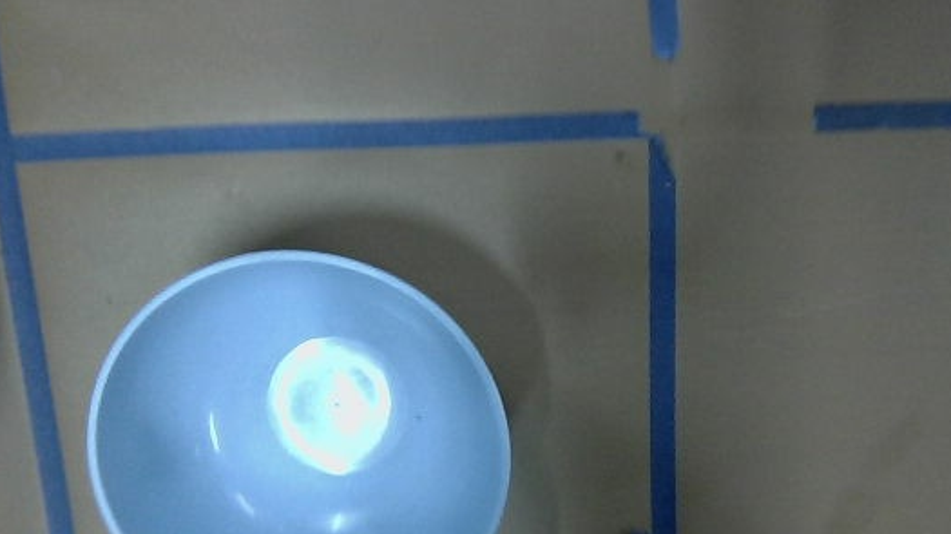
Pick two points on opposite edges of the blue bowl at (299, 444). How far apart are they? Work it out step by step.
True span ≈ 13.8 cm
Opposite edges: (90, 465), (508, 431)
Apparent span = √((508 - 90)² + (465 - 431)²) = 419 px
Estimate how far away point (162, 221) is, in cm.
30.9
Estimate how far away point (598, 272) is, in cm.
31.6
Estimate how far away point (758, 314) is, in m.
0.321
